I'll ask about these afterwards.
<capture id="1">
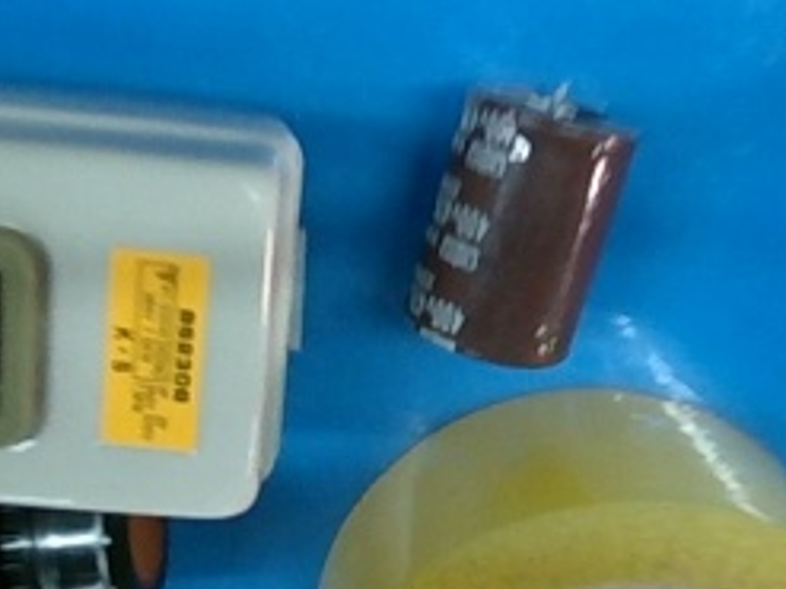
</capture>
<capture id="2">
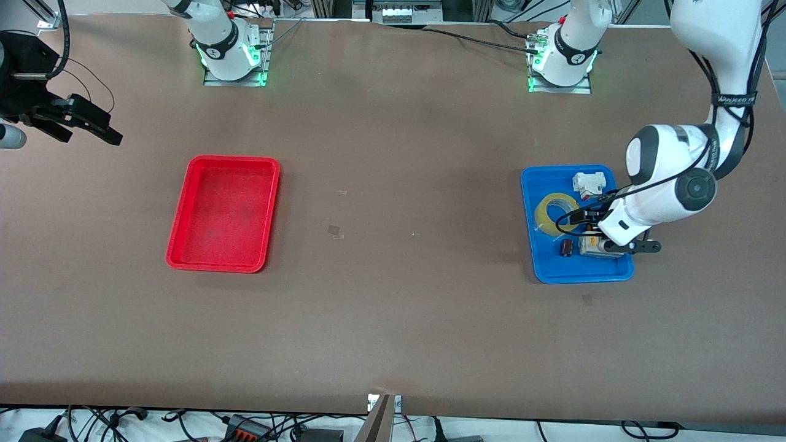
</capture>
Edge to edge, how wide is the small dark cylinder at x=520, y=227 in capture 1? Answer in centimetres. 2.9
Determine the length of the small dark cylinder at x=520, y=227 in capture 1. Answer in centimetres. 4.6
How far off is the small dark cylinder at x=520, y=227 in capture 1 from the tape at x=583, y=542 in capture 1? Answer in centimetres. 5.2
